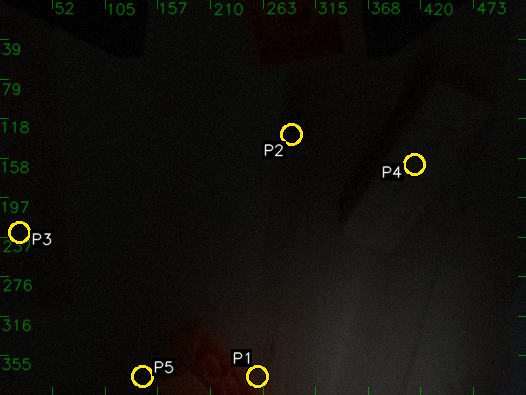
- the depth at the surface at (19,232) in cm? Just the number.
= 31.7
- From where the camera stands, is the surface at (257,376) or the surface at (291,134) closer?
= surface at (291,134)
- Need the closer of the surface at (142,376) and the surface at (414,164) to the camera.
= surface at (414,164)
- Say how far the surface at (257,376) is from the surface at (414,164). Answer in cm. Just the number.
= 15.1
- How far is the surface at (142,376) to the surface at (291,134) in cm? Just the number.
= 16.3
